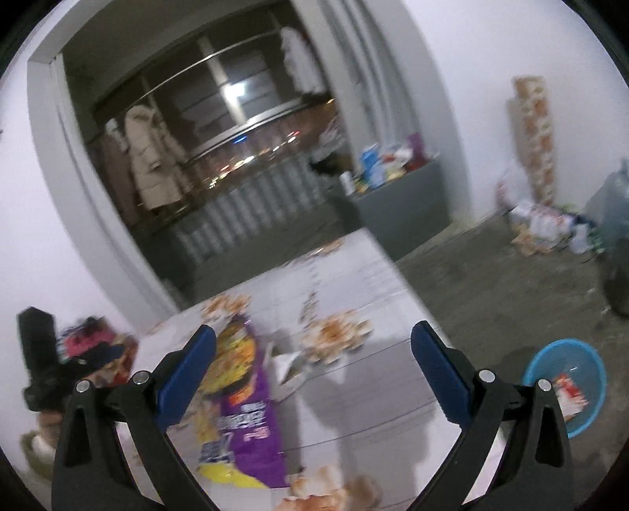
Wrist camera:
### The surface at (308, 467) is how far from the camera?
0.196 m

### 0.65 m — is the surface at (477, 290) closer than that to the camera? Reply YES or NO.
NO

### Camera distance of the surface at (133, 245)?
1.181 m

